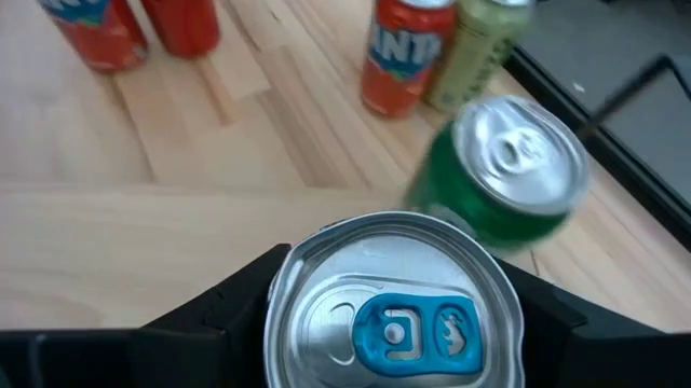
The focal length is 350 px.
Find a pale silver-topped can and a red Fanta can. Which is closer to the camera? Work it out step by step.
Pale silver-topped can: pixel (394, 314), depth ≈ 6.7 cm
Red Fanta can: pixel (411, 30), depth ≈ 26.0 cm
Comparison: 6.7 < 26.0
Closer to the camera: pale silver-topped can
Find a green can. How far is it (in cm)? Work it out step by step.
Location: (502, 177)
Endpoints: (436, 138), (572, 208)
Span in the image = √((572 - 436)² + (208 - 138)²) = 153 px
Actual span ≈ 5.7 cm
Distance from the camera = focal length × actual span / span in the image = 350 × 5.7 / 153 = 13.0 cm
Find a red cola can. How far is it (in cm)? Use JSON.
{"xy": [184, 17], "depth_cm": 32.5}
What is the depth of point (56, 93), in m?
0.34
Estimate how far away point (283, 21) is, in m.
0.41
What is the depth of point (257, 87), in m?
0.36
